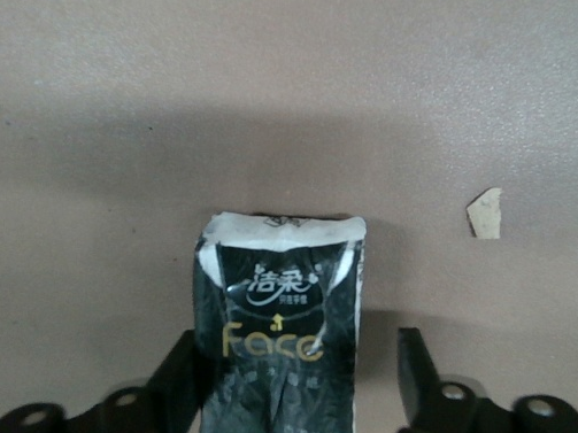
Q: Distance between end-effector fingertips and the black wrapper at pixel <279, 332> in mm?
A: 40 mm
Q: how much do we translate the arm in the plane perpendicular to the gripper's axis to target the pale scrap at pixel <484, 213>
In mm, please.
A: right: 64 mm / up: 50 mm
